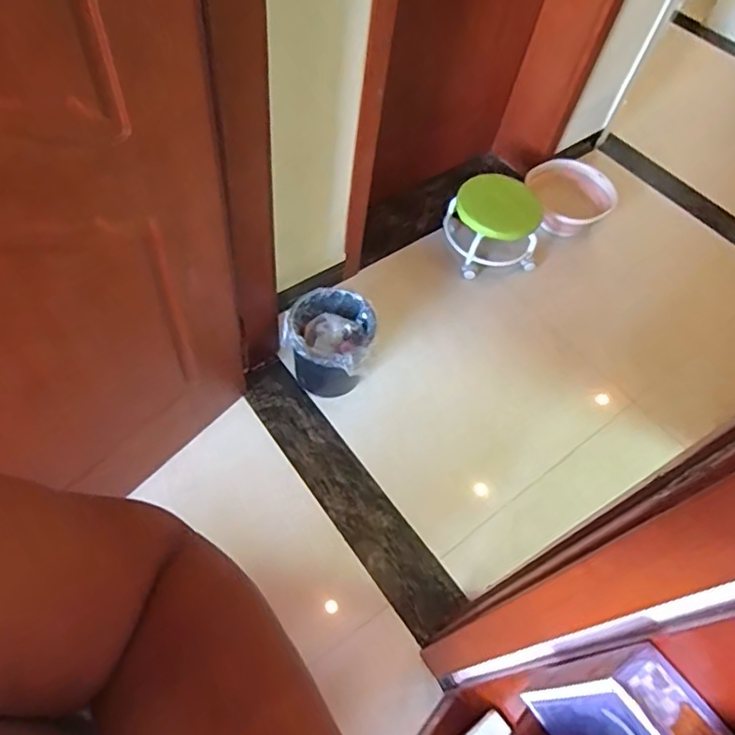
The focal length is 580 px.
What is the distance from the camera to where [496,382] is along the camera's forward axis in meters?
1.670

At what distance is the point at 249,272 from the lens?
115.4 cm

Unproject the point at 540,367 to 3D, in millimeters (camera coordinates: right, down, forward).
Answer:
(499, 0, 1719)

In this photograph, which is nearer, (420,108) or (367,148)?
(367,148)

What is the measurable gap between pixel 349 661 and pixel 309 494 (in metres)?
0.362

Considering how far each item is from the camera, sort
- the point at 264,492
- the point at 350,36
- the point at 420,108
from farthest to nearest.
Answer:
the point at 420,108, the point at 264,492, the point at 350,36

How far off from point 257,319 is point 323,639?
739 mm

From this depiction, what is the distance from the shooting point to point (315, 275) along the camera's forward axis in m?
1.588

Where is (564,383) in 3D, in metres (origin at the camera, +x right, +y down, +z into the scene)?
(0.559, 0.045, 1.694)

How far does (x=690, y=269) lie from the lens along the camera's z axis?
182.9 cm

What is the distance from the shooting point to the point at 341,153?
1.399 metres

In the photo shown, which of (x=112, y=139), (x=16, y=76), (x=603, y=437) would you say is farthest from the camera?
(x=603, y=437)

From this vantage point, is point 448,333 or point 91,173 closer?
point 91,173

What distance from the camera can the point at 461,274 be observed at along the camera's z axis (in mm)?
1773

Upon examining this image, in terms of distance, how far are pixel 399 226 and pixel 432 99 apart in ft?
1.298

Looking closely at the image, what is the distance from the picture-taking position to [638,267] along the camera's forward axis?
6.193 feet

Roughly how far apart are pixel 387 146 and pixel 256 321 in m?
0.745

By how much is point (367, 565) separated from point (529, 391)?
0.691 meters

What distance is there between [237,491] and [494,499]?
62.4 cm

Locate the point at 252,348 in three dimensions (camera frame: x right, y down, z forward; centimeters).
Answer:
(-30.9, -5.1, 151.3)

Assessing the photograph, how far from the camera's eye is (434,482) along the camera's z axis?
58.00 inches

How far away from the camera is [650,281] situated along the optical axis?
6.172ft

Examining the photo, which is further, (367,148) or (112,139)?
(367,148)
